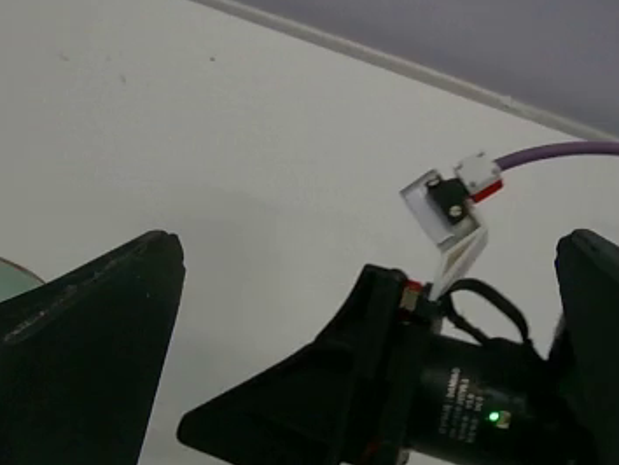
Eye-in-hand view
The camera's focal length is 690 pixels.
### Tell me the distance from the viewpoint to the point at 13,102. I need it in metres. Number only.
0.552

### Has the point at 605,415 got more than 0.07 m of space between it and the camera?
Yes.

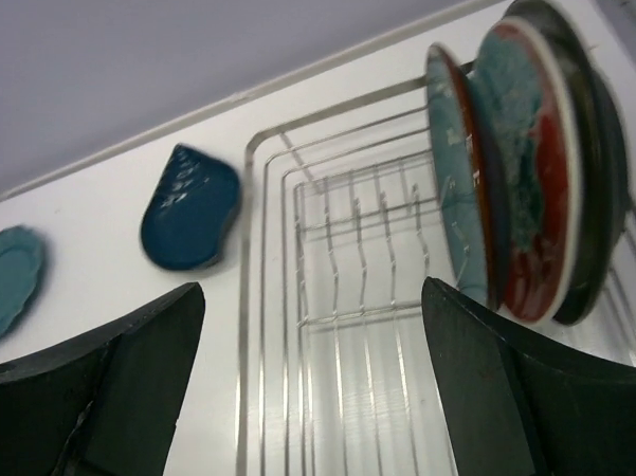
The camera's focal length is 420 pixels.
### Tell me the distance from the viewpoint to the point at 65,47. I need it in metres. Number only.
0.583

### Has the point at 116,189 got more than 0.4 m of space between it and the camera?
Yes.

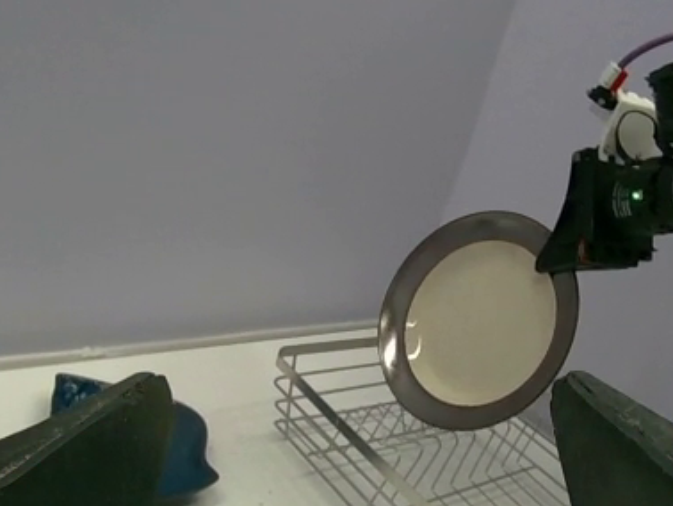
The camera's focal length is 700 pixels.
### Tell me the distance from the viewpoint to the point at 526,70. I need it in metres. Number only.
1.032

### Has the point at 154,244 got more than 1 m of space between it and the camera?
No.

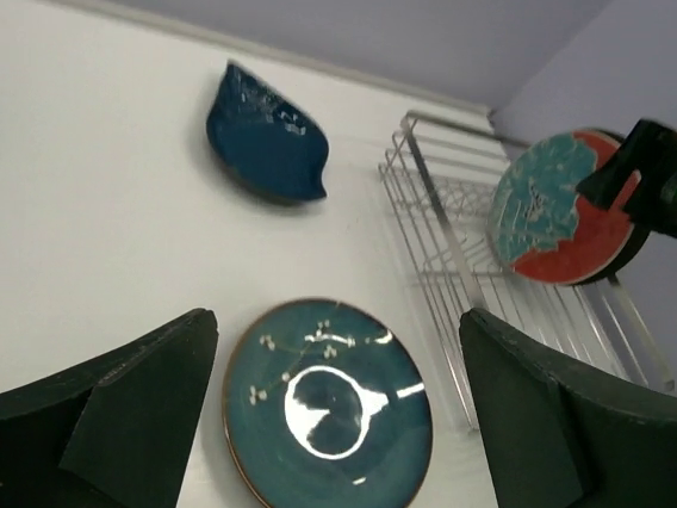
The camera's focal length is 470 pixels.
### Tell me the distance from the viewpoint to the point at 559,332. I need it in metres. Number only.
0.690

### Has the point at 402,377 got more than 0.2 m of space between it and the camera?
Yes.

